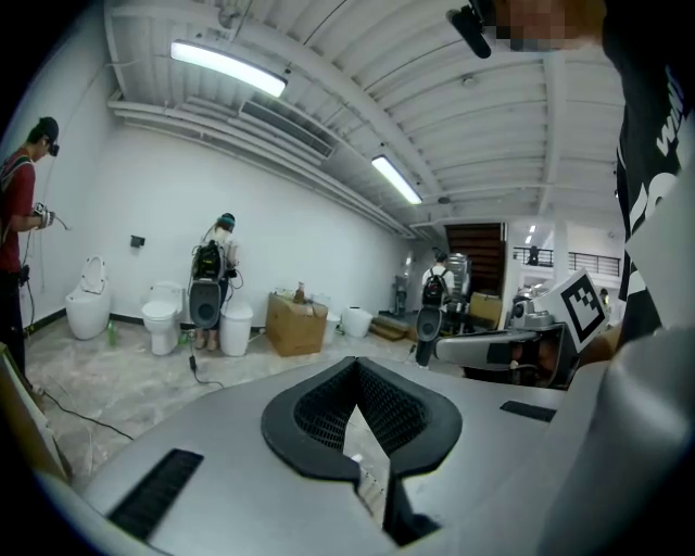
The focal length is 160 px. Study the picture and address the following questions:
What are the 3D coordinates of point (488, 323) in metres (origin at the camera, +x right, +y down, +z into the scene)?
(2.022, 0.669, 2.022)

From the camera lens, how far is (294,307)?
1.857 m

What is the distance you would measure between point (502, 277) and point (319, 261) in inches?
163.17

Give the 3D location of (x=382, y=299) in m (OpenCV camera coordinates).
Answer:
(0.771, 0.541, 4.266)

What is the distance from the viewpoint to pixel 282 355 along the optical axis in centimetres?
178.0

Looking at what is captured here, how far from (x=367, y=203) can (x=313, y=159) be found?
1266 millimetres

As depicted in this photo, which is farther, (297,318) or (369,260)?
(369,260)

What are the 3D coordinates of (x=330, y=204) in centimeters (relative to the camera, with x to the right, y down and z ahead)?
(-42.2, -137.3, 287.2)

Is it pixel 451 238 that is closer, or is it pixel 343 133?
pixel 343 133

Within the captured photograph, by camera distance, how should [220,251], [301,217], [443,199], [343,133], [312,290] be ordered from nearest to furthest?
1. [220,251]
2. [343,133]
3. [443,199]
4. [301,217]
5. [312,290]

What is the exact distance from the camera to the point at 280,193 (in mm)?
2242

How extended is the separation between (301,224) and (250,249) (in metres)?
0.902

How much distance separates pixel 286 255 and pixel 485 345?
2637 millimetres

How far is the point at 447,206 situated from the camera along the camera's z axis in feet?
9.110

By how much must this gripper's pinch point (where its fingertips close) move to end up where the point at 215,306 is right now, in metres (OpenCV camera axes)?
(-1.357, 0.222, 1.210)

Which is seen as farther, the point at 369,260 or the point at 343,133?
the point at 369,260

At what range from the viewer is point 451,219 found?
9.765 feet

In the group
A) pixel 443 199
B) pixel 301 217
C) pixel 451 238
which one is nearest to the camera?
pixel 443 199

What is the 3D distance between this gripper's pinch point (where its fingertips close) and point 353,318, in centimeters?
305.7

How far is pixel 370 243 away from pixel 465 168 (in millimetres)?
2376

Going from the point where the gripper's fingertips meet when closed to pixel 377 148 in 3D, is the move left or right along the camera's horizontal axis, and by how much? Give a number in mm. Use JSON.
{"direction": "right", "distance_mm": 317}

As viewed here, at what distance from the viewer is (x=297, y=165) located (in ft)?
6.502

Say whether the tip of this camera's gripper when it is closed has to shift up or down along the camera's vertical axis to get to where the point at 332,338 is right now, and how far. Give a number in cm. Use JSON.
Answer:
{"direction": "down", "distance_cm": 91.6}

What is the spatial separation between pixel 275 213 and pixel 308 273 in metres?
1.106

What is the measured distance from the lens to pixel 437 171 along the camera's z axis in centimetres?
204.7

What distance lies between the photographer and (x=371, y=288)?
12.830 feet

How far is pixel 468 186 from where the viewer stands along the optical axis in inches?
83.82
